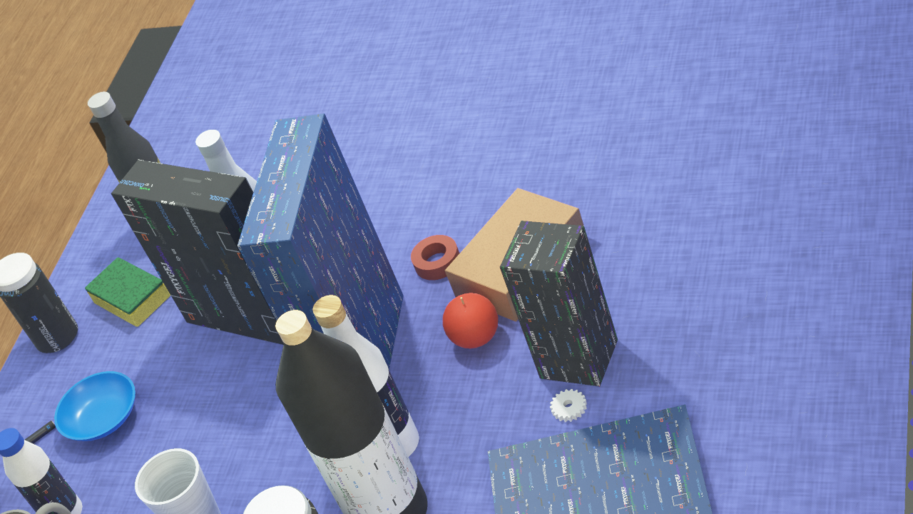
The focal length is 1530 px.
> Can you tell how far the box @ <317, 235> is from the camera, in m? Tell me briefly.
Around 1.61 m.
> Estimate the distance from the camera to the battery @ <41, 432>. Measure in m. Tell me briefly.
1.86 m or so.
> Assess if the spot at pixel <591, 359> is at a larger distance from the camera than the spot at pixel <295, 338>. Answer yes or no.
Yes
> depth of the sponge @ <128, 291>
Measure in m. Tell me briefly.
About 1.96 m.
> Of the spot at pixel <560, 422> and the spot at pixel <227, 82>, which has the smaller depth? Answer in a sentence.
The spot at pixel <560, 422> sits closer.
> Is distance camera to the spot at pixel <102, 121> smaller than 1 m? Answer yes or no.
No
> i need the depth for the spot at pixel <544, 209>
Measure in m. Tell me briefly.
1.83 m or so.
